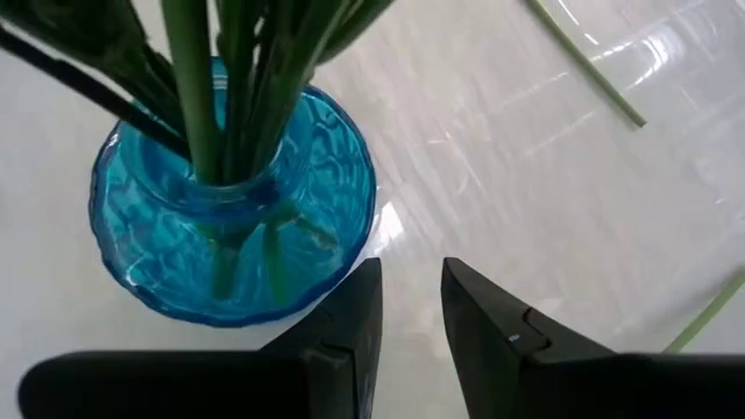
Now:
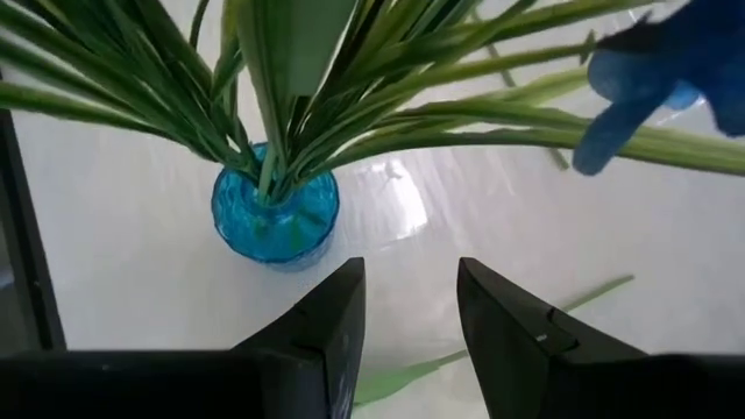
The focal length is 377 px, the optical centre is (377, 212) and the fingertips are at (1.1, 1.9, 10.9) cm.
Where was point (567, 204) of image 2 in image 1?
[653, 176]
